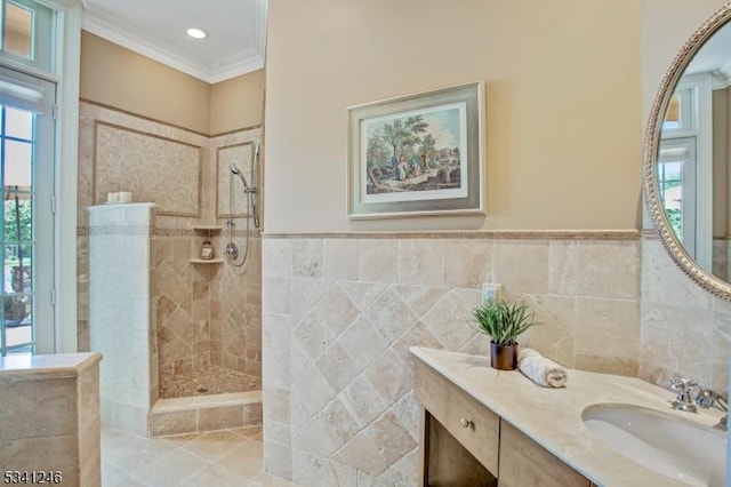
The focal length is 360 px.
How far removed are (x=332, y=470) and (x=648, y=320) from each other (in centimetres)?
162

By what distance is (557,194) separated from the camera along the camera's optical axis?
141 centimetres

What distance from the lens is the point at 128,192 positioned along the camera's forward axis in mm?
2787

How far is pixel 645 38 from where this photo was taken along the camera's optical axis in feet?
4.11

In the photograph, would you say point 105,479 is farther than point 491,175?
Yes

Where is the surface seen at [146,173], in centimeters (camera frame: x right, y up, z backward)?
(-185, 59, -303)

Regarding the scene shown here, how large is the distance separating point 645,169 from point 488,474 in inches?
52.8

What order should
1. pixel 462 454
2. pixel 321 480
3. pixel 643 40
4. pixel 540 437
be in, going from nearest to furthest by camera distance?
pixel 540 437 → pixel 643 40 → pixel 462 454 → pixel 321 480

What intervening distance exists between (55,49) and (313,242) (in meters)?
2.42

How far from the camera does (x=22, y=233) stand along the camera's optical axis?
7.91 ft

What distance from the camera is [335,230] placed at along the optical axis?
1906 mm

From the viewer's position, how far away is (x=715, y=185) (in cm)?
102

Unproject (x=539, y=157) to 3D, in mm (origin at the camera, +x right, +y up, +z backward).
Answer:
(702, 347, -1444)

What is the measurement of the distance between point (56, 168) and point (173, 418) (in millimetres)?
1952

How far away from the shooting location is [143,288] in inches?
102

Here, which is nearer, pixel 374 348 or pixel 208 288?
pixel 374 348

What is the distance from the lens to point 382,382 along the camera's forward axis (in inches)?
69.1

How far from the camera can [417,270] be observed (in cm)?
167

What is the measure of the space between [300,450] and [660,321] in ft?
5.93

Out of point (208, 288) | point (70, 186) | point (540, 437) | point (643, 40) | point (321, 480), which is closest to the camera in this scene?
point (540, 437)

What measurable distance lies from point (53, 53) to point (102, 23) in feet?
1.45

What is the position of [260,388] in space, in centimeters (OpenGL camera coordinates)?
(-86, -119, -296)

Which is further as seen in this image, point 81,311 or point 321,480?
point 81,311
